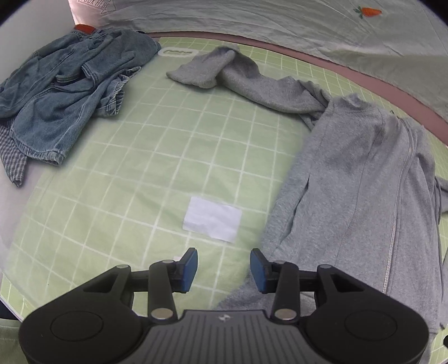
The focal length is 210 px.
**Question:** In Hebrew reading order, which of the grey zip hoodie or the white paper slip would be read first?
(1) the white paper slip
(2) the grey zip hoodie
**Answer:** (2) the grey zip hoodie

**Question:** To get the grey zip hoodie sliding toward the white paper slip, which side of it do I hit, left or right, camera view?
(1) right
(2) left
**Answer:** (1) right

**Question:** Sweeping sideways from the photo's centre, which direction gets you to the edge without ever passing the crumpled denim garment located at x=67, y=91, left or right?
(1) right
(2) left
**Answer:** (1) right

